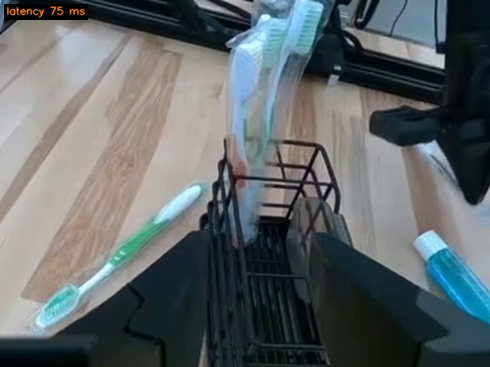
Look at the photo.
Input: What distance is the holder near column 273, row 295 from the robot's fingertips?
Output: 9.1 inches.
